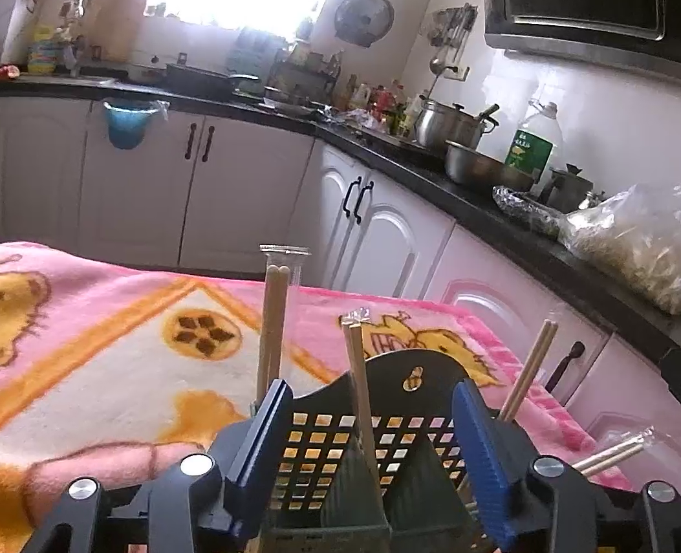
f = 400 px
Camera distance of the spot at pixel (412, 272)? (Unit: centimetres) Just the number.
88.8
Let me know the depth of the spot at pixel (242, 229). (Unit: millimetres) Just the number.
1493
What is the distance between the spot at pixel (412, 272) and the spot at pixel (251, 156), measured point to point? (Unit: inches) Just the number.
31.4
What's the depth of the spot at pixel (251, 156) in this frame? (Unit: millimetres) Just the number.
1363
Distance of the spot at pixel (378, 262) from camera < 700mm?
No.
